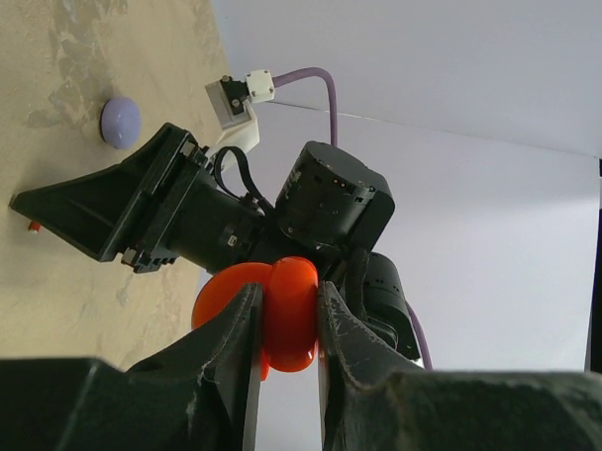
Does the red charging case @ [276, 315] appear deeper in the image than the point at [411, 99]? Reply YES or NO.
NO
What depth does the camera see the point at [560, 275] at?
897 millimetres
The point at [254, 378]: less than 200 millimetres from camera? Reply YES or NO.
YES
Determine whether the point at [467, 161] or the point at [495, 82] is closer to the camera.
the point at [495, 82]
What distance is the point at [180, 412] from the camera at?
48 millimetres
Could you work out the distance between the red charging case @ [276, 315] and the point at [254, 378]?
27 millimetres
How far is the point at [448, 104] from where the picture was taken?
822 millimetres
